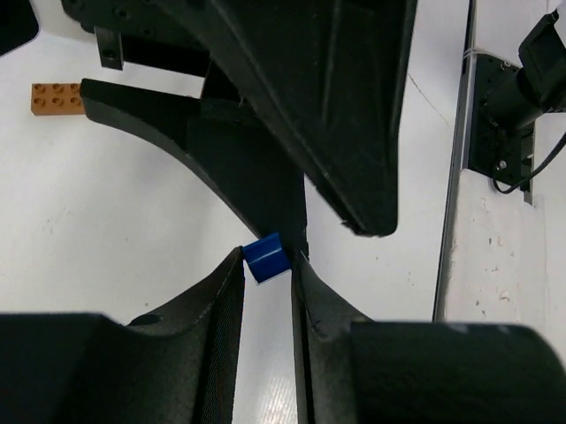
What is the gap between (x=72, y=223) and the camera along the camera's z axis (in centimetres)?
31.8

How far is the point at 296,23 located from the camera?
0.09 meters

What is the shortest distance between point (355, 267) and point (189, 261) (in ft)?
0.56

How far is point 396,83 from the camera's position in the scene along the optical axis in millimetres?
99

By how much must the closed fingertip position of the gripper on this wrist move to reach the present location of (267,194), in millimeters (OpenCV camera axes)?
(0, -26, 3)

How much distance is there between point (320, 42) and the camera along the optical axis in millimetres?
90

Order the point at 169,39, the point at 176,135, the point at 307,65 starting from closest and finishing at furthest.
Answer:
the point at 307,65 → the point at 169,39 → the point at 176,135

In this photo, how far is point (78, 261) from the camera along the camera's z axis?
309 mm

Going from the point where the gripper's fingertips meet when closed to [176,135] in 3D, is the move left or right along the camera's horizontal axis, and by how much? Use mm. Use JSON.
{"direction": "left", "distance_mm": 39}

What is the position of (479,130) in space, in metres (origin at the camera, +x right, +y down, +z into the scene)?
(0.259, -0.110, 0.449)

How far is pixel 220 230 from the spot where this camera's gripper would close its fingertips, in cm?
20.4

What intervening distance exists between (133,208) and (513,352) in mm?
344

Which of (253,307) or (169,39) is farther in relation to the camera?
(169,39)

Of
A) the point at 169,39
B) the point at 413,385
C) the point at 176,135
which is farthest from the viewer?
the point at 176,135

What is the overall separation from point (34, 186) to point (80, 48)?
0.542 ft

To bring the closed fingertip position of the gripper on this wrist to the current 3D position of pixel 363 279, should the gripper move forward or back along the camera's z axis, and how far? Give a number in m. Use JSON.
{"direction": "forward", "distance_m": 0.213}

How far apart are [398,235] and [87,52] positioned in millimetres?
397

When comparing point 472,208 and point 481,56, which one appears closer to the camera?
point 472,208

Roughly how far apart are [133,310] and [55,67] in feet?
0.88

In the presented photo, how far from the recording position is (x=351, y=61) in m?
0.09

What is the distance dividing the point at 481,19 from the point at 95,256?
619mm

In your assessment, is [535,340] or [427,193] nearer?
[535,340]

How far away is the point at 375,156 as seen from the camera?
97 millimetres

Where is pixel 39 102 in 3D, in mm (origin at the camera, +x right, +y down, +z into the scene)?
(-239, -111, 337)

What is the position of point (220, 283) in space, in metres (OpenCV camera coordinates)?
(-0.018, 0.021, 0.104)

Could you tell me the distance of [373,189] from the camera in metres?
0.10

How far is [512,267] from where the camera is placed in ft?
1.32
